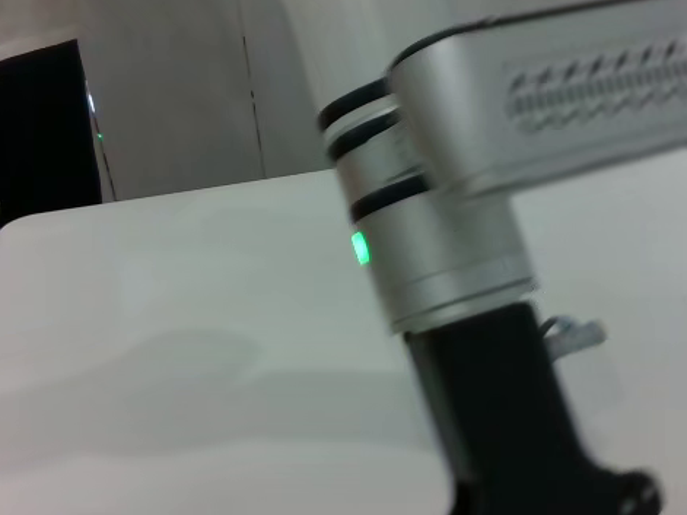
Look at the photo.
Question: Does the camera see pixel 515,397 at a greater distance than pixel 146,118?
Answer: no

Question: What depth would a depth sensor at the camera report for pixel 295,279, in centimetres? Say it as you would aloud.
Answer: sixty-three centimetres

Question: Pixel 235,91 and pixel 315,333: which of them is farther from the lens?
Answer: pixel 235,91

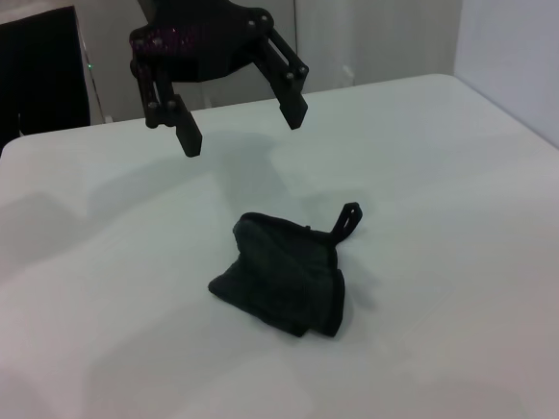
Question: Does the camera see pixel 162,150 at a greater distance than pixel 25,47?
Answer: no

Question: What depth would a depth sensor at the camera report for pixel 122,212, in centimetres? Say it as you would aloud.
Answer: fifty-seven centimetres

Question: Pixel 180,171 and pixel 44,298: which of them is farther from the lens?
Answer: pixel 180,171

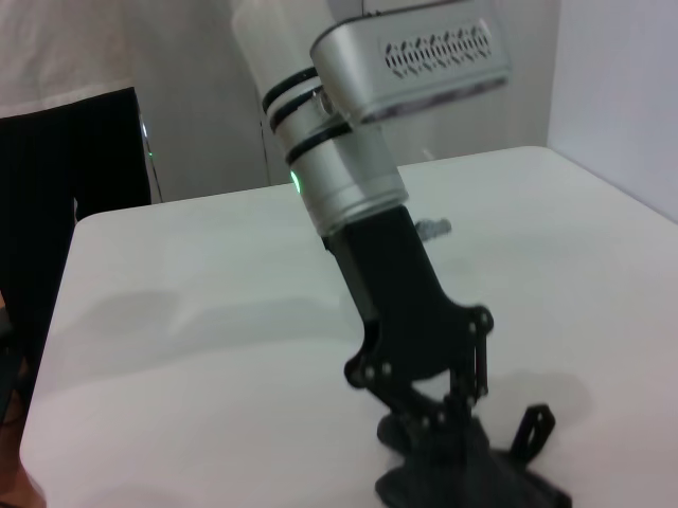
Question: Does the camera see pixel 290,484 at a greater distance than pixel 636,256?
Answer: no

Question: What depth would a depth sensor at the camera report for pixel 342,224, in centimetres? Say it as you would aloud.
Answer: thirty-two centimetres

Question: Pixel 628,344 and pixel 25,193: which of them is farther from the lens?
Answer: pixel 25,193

